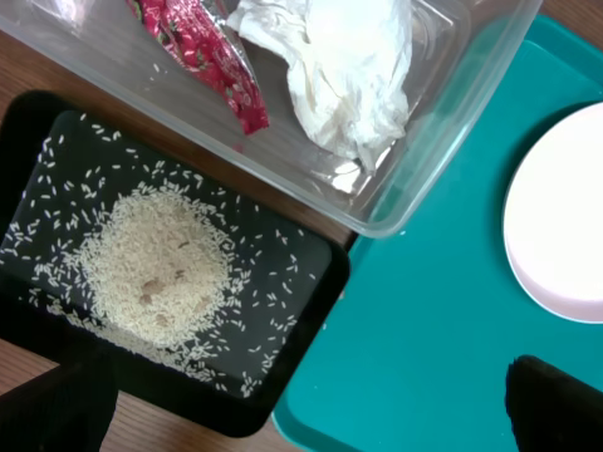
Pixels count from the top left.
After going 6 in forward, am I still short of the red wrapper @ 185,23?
yes
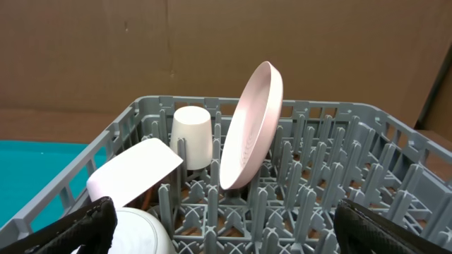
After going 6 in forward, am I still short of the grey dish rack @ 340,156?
yes
